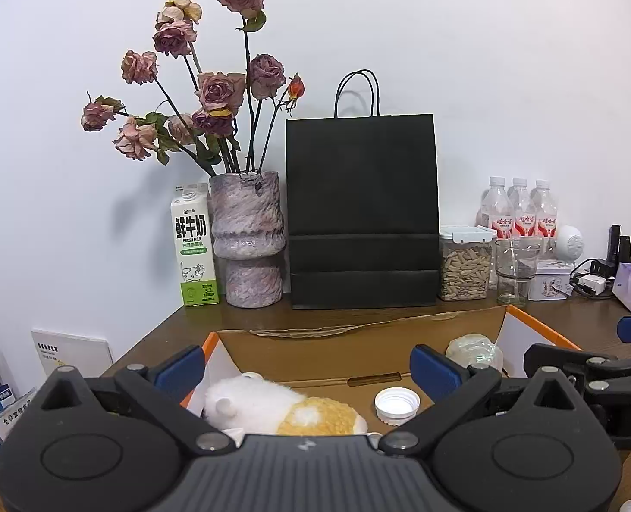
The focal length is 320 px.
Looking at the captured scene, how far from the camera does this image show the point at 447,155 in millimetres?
595

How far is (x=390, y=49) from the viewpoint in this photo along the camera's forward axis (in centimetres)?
55.6

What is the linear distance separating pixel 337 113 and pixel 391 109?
11.1 cm

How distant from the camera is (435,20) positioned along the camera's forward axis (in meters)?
0.527

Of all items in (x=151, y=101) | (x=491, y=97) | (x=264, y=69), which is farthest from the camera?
(x=151, y=101)

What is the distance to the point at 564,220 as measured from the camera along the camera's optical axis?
1.927 ft

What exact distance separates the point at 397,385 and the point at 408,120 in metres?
0.405

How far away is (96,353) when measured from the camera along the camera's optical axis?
0.778m

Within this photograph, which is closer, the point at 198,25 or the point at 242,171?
the point at 242,171

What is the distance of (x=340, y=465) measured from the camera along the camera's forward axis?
0.051m

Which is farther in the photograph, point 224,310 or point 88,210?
point 88,210

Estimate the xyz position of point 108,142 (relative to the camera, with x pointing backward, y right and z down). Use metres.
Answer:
(-0.650, -0.517, -0.290)

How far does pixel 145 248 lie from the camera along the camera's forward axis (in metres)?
0.696

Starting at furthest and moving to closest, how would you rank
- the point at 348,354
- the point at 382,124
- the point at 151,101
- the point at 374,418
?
the point at 151,101, the point at 382,124, the point at 348,354, the point at 374,418

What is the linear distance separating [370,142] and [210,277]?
15.05 inches

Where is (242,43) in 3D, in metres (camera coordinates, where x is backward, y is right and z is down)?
(-0.576, -0.155, -0.464)

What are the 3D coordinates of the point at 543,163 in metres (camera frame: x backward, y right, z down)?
(-0.570, 0.513, -0.212)

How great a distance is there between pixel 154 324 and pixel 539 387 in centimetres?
83.0

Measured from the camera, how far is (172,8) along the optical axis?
360 millimetres

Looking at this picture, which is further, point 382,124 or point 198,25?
point 198,25

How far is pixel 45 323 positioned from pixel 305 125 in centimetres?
104.4

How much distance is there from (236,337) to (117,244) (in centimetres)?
58.3

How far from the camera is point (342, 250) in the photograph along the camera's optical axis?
1.773 feet
